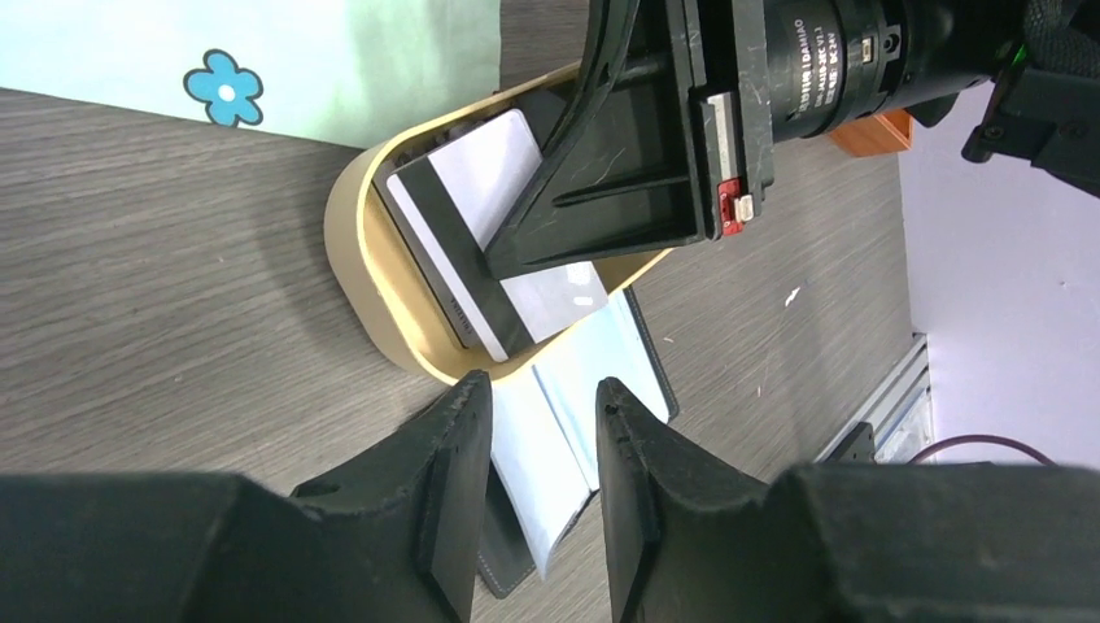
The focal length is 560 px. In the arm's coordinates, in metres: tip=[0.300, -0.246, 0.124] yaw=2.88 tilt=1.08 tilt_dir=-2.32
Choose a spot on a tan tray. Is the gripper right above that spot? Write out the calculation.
Tan tray: pixel (353, 236)
Going straight down, the gripper lands at: (410, 367)
Gap right in the picture ≈ -0.024 m
Gap up in the picture ≈ 0.044 m
Picture right, in the arm's axes = (cos(yaw), sin(yaw)) = (cos(2.88), sin(2.88)) = (-0.966, 0.259)
Picture up, in the arm's axes = (-sin(yaw), cos(yaw)) = (-0.259, -0.966)
Move = gap right · picture right + gap up · picture up = -0.024 · (-0.966, 0.259) + 0.044 · (-0.259, -0.966) = (0.012, -0.049) m
Target = tip + move = (0.300, -0.246) + (0.012, -0.049) = (0.312, -0.295) m
Length of the move = √(0.012² + (-0.049)²) = 0.050 m
Lined up (within 0.02 m)? 0.050 ≥ 0.02, so no
